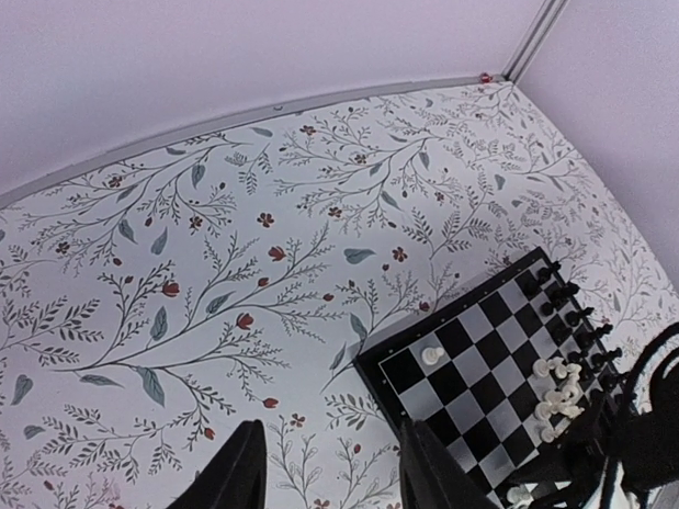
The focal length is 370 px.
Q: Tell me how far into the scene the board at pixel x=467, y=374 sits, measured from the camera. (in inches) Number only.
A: 12.6
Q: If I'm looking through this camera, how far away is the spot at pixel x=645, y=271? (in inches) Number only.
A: 19.4
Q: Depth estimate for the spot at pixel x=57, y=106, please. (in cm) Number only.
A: 29.4
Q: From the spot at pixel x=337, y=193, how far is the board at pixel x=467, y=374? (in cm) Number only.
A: 23.2
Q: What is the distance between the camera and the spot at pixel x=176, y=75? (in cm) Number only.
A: 35.7
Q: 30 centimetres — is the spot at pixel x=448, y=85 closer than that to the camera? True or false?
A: False
